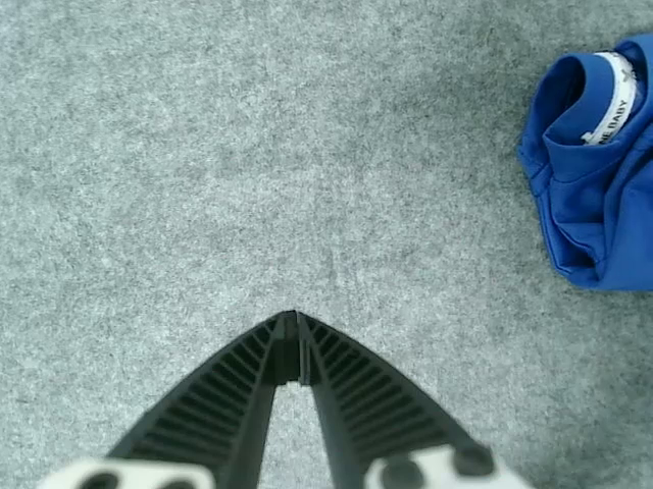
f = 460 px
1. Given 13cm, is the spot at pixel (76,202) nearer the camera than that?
No.
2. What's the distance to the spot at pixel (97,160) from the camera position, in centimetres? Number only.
27.1
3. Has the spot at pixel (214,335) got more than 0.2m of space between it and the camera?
Yes.
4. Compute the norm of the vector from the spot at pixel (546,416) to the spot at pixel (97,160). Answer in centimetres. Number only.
29.0
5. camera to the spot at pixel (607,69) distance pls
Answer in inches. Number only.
8.0
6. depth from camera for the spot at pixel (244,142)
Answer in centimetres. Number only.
25.7
